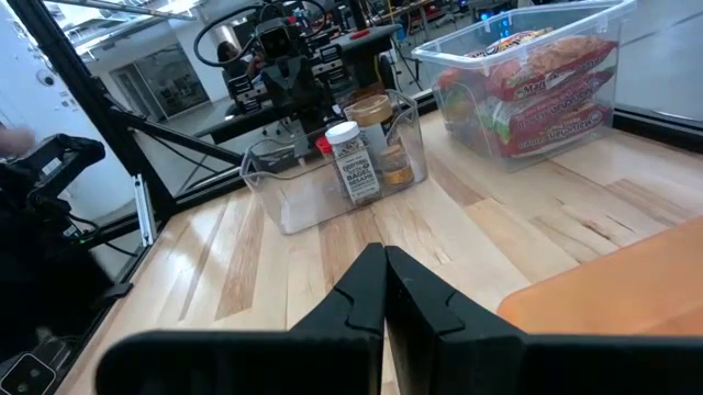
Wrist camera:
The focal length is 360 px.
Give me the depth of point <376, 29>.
48.1 inches

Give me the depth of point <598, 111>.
16.8 inches

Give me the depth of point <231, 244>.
21.7 inches

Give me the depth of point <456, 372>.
2.0 inches

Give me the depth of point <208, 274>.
19.5 inches

